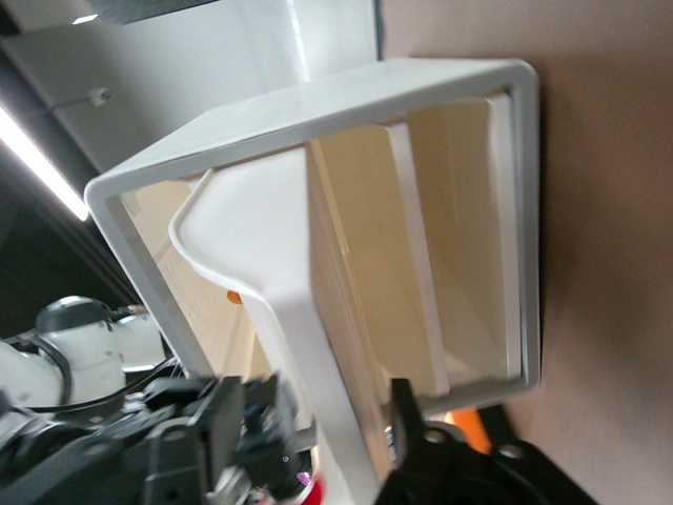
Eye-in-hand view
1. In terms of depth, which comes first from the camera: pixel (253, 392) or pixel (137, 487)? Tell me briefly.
Looks like pixel (137, 487).
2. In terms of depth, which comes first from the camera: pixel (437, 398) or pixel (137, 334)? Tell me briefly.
Looks like pixel (437, 398).
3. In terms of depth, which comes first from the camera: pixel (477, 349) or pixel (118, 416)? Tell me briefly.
Looks like pixel (118, 416).
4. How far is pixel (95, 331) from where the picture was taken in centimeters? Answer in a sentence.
Pixel (95, 331) sits about 42.7 cm away.
